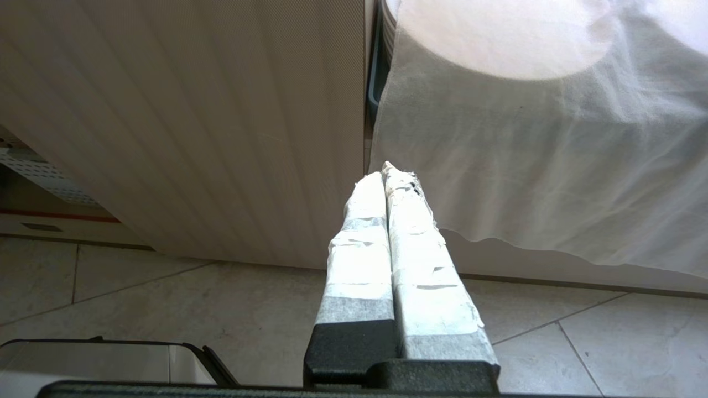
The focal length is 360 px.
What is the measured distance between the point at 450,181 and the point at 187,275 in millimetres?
588

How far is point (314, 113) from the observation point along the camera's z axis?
12.27 inches

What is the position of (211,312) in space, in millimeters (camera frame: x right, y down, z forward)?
(-278, 218, 688)

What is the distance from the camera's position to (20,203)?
73.1 cm

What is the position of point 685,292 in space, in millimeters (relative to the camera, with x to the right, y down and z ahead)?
(644, 178, 668)

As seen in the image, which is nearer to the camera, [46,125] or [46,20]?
[46,20]

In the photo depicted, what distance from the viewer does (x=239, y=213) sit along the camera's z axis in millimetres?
507

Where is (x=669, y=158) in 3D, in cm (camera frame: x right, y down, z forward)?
(31.2, -4.2, 34.0)

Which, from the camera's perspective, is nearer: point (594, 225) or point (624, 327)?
point (594, 225)

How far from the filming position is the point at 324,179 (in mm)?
403

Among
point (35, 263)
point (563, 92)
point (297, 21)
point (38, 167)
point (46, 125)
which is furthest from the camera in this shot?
point (35, 263)

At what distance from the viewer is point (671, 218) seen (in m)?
0.42

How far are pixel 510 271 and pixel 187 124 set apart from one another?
565 mm

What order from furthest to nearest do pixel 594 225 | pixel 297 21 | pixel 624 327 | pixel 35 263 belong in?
pixel 35 263, pixel 624 327, pixel 594 225, pixel 297 21

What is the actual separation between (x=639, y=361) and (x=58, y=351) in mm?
892

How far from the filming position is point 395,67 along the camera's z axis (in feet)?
1.07

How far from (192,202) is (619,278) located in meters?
0.72

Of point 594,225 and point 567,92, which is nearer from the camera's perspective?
point 567,92

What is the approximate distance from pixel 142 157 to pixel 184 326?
1.320 feet

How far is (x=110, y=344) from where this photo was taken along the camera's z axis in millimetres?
419

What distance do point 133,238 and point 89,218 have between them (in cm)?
8.3

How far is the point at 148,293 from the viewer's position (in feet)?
2.34

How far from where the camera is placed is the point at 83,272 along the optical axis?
739 millimetres
